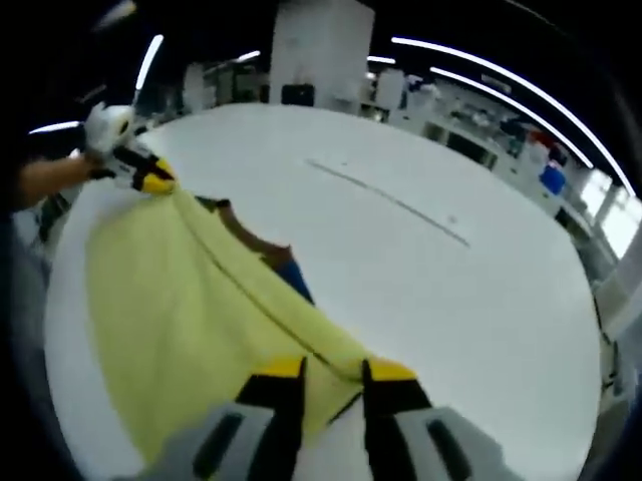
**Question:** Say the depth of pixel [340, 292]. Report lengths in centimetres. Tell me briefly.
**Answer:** Relative to the camera, pixel [340, 292] sits at a depth of 17.2 centimetres.

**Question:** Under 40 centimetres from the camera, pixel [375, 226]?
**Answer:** yes

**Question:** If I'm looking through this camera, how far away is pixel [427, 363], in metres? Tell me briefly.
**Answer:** From the viewpoint of this photo, pixel [427, 363] is 0.134 metres away.

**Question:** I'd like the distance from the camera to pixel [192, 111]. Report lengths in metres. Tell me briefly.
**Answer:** The z-distance from the camera to pixel [192, 111] is 3.242 metres.

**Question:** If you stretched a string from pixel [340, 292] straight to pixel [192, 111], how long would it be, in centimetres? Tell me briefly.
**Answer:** From pixel [340, 292] to pixel [192, 111] it is 570.3 centimetres.

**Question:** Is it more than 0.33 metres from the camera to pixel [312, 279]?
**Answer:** no

